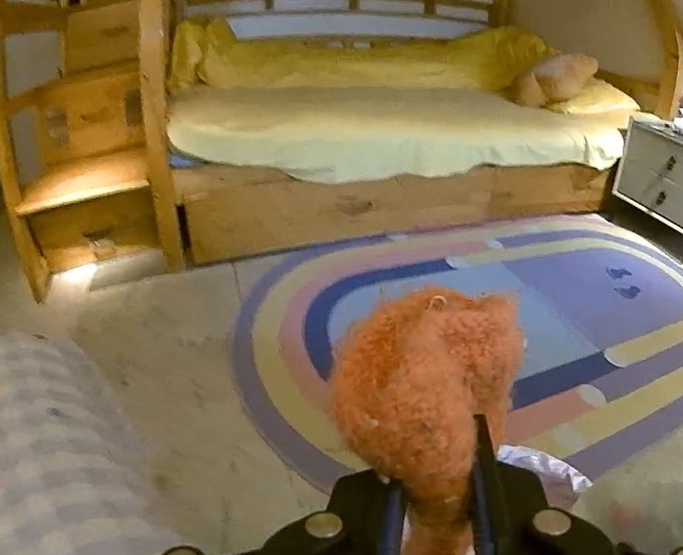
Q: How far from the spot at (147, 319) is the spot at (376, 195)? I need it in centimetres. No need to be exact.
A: Somewhere around 70 centimetres.
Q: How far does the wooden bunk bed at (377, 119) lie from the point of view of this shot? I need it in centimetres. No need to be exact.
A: About 127 centimetres from the camera.
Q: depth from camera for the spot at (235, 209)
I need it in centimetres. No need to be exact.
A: It's 121 centimetres away.
